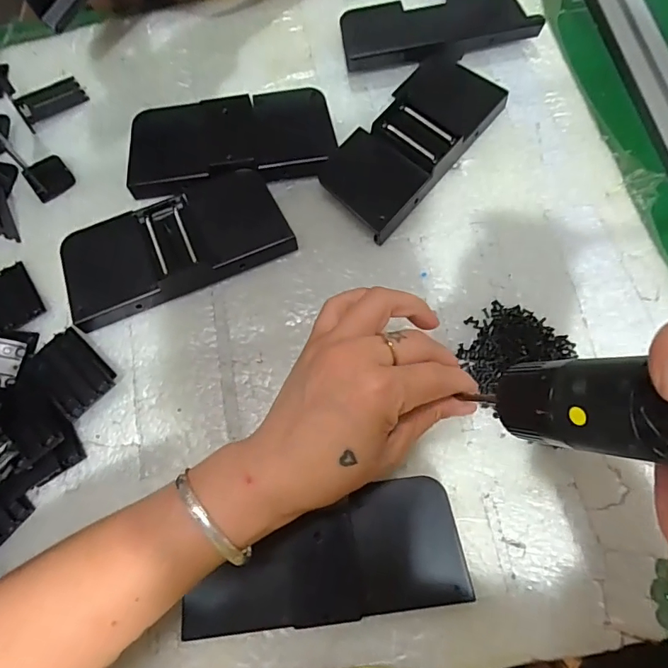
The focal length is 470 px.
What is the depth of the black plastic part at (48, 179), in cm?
38.3
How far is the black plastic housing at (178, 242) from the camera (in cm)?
34.7
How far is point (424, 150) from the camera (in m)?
0.355
